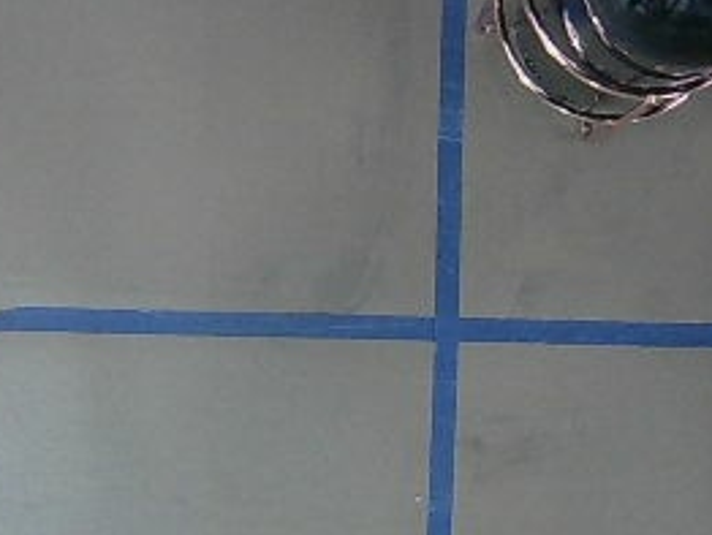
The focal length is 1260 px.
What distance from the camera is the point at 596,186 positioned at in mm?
513

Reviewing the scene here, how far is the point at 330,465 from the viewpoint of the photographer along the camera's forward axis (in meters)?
0.510

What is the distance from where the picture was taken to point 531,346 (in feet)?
1.678

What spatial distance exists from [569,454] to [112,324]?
0.194 meters

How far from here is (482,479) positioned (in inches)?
20.08

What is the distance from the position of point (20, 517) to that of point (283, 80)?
0.207m

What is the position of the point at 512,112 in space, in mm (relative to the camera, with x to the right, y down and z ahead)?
(63, -62, 514)

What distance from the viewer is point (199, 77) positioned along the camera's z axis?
514mm

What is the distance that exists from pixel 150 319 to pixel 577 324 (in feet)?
0.569

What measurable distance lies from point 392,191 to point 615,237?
3.65 inches

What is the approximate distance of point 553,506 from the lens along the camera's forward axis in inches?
20.06

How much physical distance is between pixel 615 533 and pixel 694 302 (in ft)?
0.331

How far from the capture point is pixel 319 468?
0.510 m

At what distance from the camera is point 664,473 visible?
51.0 centimetres

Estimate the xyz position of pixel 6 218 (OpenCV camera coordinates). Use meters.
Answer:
(-0.139, -0.019, 0.513)

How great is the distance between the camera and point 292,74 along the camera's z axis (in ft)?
1.687

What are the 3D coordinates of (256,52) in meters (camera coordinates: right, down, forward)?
(-0.039, -0.085, 0.514)

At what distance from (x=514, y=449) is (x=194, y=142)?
0.589 ft
